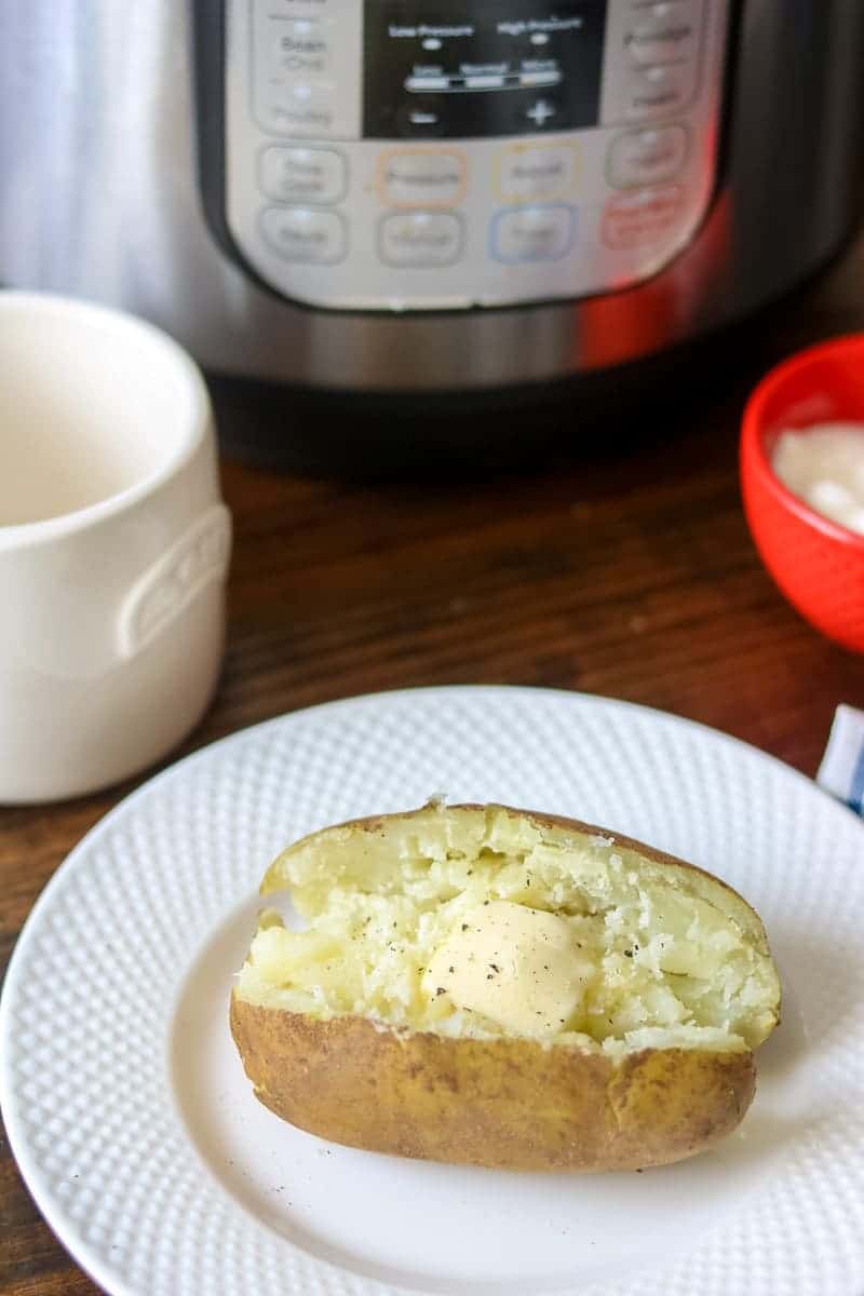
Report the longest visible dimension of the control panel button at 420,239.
My estimate is 2.2 cm.

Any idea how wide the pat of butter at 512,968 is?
3.3 cm wide.

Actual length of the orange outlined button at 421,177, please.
2.3 cm end to end.

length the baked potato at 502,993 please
That's around 11.5 cm.

